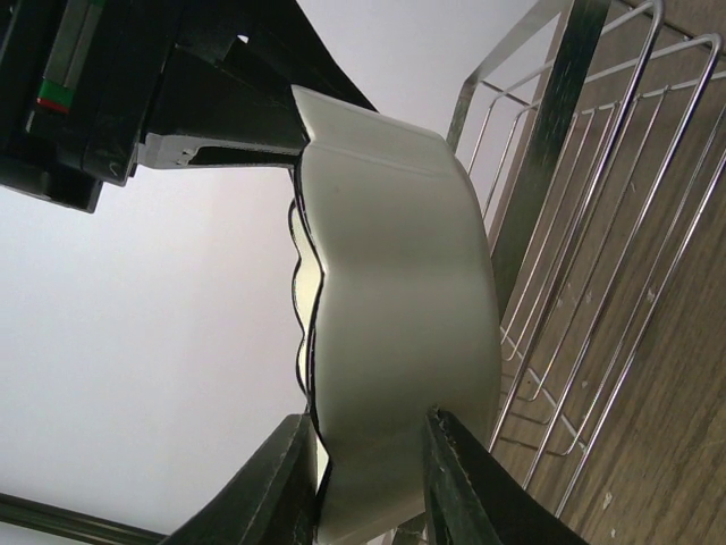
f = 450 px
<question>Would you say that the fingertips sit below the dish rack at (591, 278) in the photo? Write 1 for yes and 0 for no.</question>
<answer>1.</answer>
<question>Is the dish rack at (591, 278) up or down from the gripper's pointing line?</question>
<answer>Down.</answer>
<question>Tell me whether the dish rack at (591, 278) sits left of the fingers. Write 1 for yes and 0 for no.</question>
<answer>0</answer>
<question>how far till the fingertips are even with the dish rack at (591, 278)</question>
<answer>Approx. 22.1 cm.</answer>
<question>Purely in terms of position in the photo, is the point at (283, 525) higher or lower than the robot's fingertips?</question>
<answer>Lower.</answer>
